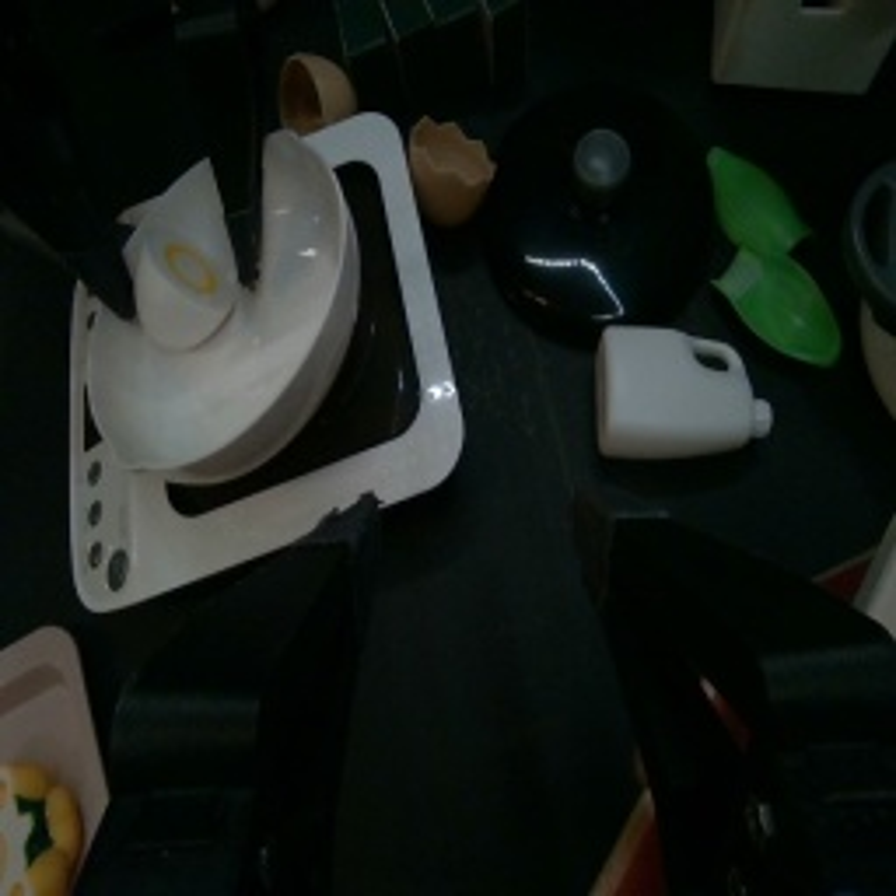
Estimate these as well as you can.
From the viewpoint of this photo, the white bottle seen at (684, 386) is 24 cm away.
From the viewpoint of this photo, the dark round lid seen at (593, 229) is 28 cm away.
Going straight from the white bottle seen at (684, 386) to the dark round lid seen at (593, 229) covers 8 cm.
